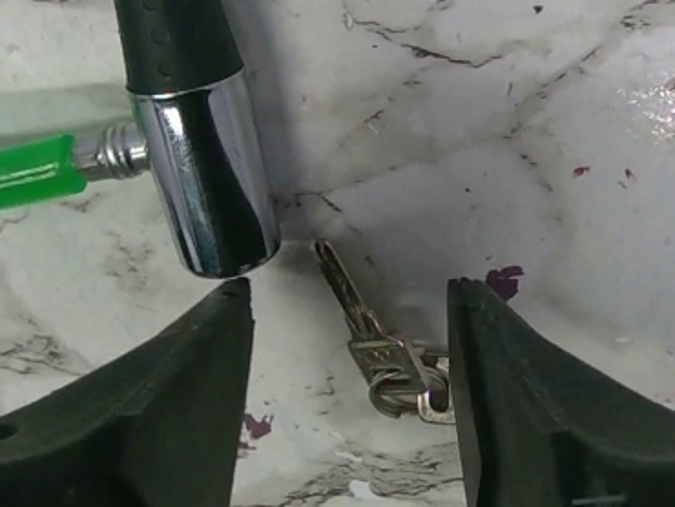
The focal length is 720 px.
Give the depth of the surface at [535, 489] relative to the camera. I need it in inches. 3.0
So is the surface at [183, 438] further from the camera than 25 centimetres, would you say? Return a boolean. False
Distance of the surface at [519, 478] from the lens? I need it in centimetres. 8.6
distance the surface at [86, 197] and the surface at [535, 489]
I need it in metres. 0.126
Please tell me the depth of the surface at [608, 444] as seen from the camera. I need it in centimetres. 6.4
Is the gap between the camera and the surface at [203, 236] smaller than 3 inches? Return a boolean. False
